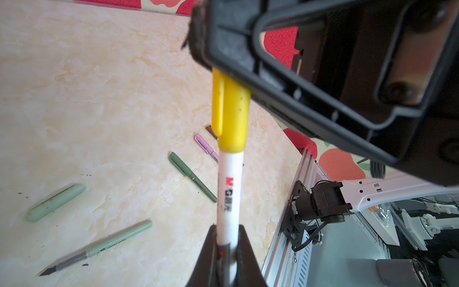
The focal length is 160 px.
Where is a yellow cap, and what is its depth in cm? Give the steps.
Position in the image: (236, 103)
Endpoints: (212, 110), (248, 110)
Size in the image = 248 - 212 = 36 px
True size ≈ 1.3 cm
Depth = focal length * true size / size in the image = 160 * 1.3 / 36 = 5.8 cm
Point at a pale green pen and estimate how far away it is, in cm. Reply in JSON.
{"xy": [94, 249], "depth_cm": 21.3}
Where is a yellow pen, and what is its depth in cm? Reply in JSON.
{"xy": [230, 162], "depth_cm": 6.3}
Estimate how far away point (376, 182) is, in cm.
33.9
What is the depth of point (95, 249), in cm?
21.3
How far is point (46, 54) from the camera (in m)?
0.293
